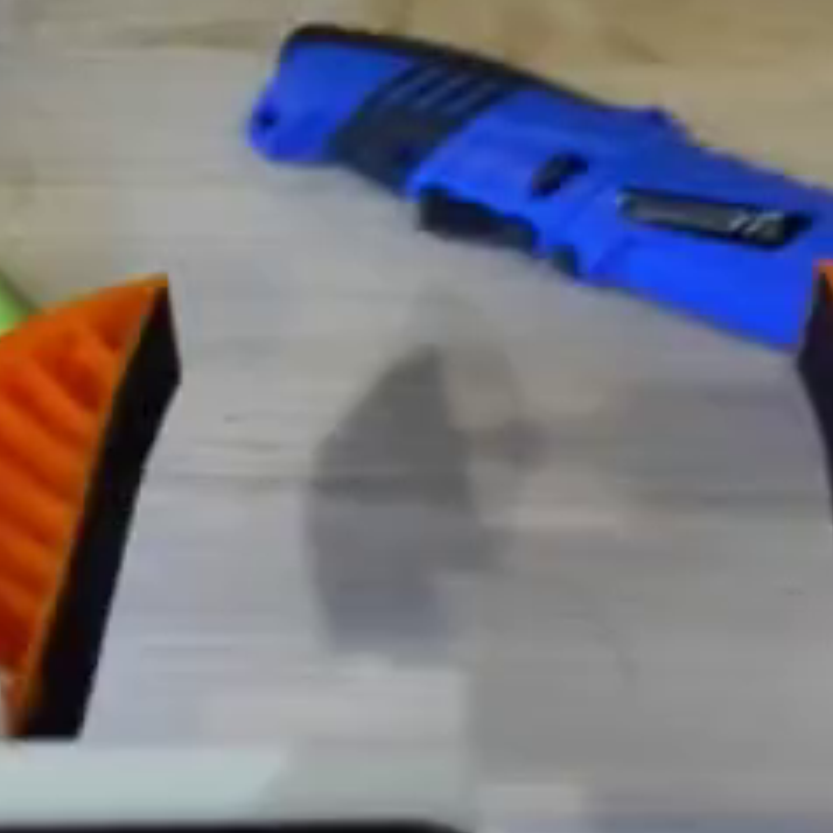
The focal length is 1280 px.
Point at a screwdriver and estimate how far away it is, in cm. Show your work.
Position in the image: (596, 204)
Edge pixels: (585, 281), (644, 109)
Size in the image = sqrt((644 - 585)^2 + (281 - 109)^2) = 182 px
True size ≈ 5.3 cm
Depth = focal length * true size / size in the image = 1280 * 5.3 / 182 = 37.3 cm
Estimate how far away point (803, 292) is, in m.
0.34
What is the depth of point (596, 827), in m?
0.36
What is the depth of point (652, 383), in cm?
37.9
